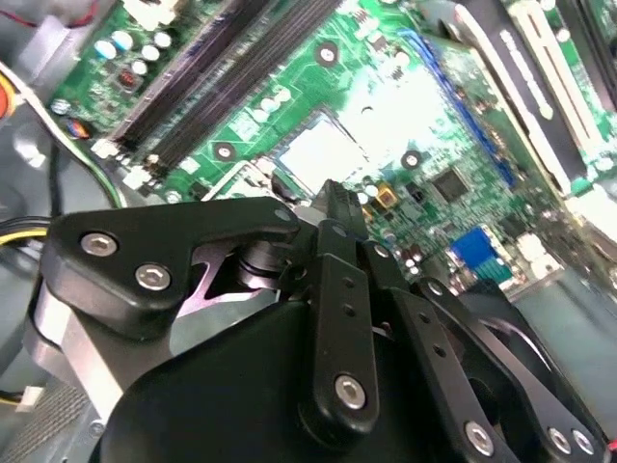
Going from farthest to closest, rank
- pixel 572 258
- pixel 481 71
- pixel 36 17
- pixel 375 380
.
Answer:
1. pixel 572 258
2. pixel 36 17
3. pixel 481 71
4. pixel 375 380

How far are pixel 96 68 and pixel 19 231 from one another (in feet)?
0.29

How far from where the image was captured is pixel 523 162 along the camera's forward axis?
0.16 meters

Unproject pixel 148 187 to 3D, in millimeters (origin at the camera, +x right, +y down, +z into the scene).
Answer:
(-85, -22, 203)

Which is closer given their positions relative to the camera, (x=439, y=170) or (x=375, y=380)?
(x=375, y=380)

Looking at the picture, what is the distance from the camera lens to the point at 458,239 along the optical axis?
25.0cm

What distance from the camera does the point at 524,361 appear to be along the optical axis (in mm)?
171

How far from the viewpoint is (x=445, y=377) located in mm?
77

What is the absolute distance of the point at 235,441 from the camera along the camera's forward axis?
55mm

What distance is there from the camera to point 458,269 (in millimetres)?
257

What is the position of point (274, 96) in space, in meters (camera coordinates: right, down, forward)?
(-0.017, -0.069, 0.199)

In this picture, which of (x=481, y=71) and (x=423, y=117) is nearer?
(x=481, y=71)

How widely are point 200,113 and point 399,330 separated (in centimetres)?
15.6

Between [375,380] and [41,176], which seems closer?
[375,380]

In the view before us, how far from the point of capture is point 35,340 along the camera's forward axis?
0.262ft

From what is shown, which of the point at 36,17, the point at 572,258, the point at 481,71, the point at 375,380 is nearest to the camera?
the point at 375,380

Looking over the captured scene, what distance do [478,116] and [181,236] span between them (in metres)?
0.15

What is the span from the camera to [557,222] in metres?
0.18

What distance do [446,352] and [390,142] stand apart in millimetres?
151

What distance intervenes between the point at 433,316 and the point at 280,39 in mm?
147

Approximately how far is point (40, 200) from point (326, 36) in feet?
0.66

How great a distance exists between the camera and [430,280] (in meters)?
0.13

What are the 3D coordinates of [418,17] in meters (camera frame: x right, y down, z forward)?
(0.053, -0.101, 0.180)
